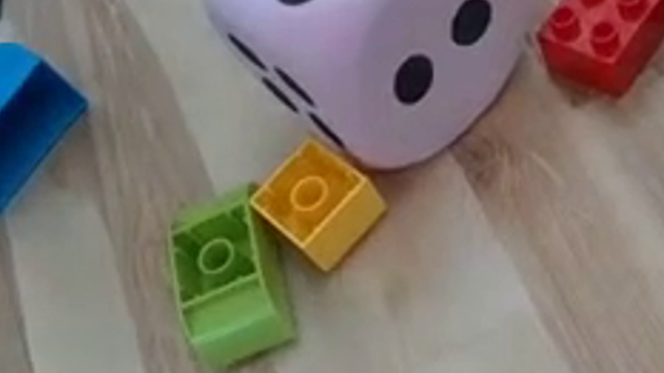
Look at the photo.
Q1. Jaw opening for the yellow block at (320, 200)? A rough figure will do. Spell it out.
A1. Four centimetres.

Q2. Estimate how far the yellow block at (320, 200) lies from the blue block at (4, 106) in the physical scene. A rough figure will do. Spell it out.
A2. Fifteen centimetres.

